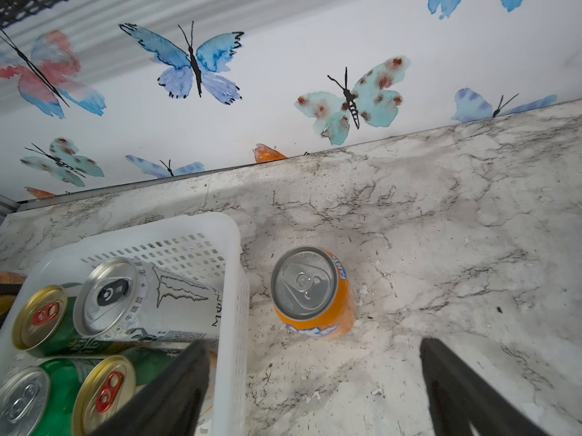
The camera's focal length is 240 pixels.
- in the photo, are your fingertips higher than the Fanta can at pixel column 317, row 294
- No.
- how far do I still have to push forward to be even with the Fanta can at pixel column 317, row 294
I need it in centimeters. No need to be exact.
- 7 cm.
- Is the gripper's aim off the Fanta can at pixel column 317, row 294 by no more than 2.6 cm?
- No.
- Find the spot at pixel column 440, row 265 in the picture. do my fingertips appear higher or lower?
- Lower.
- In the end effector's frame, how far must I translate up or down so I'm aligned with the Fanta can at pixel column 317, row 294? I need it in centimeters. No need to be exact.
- Down: 4 cm.
